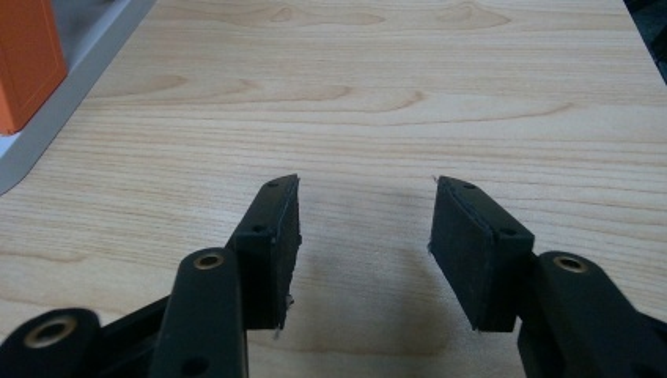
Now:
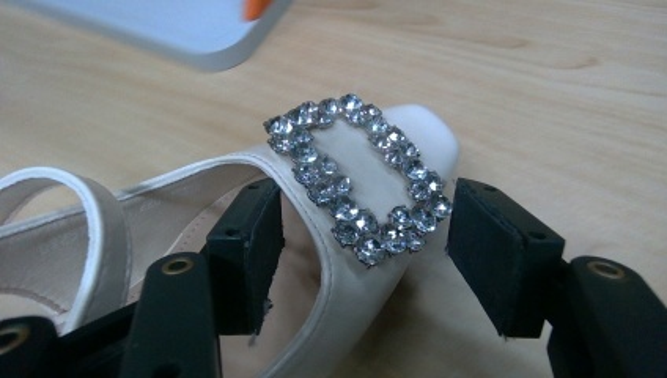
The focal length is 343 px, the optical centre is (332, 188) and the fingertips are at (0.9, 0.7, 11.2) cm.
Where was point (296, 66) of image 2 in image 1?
[87, 175]
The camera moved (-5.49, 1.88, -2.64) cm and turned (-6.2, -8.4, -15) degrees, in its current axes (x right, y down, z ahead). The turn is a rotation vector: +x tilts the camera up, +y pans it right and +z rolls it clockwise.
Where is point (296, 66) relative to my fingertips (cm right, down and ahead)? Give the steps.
Match in image 1: (87, 175)
Lens distortion: small
With the camera's turn undone = (87, 175) rotated by (6.2, 8.4, 15) degrees = (167, 88)
Parallax in x = 167 − 296 = -129 px
Pixels from centre = 167 − 332 = -165 px
Depth = (focal length × move right − pixels from centre × move ahead) / parallax = (343 × (-5.49) − (-165) × (-2.64)) / (-129) = (-1883.07 − 435.6) / (-129) = -2318.67 / (-129) = 18.0 cm
Right of the camera = (x − centre x) × depth / focal length = (296 − 332) × 18.0 / 343 = -1.9 cm
Down from the camera = (y − centre y) × depth / focal length = (66 − 188) × 18.0 / 343 = -6.4 cm
Offset = (right, down, depth) − fingertips = (-1.9, -6.4, 18.0) − (0.9, 0.7, 11.2) = (-2.8, -7.1, 6.8) cm
Between the fingers? no
